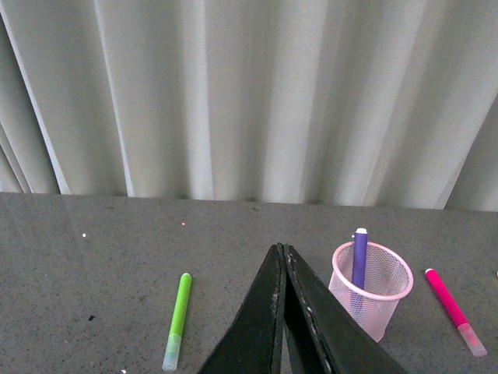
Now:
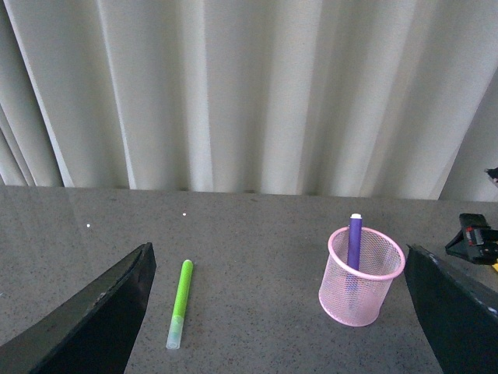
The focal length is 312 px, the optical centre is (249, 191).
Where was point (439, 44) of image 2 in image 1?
[446, 51]
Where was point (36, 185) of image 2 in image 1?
[32, 191]
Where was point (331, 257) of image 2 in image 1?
[335, 274]
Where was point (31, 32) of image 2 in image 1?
[26, 36]
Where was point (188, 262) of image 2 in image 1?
[187, 275]
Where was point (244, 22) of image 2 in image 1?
[246, 27]
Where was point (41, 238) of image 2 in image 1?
[35, 249]
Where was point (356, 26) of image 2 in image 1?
[362, 32]
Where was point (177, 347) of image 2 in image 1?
[174, 368]
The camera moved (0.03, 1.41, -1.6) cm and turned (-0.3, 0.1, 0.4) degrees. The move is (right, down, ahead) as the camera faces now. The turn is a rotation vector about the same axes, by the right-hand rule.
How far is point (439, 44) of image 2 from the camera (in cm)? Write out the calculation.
Match in image 1: (446, 51)
Lens distortion: small
Corrected for the turn = (446, 51) rotated by (0.3, -0.1, -0.4) degrees = (445, 48)
Shift in x = 445 - 439 = 6 px, too small to triangulate
Depth by eye ≈ 52.2 cm
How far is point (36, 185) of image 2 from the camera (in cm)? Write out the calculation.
Match in image 1: (32, 191)
Lens distortion: small
Corrected for the turn = (32, 191) rotated by (0.3, -0.1, -0.4) degrees = (31, 191)
Shift in y = 191 - 185 = 6 px, too small to triangulate
Depth by eye ≈ 64.5 cm
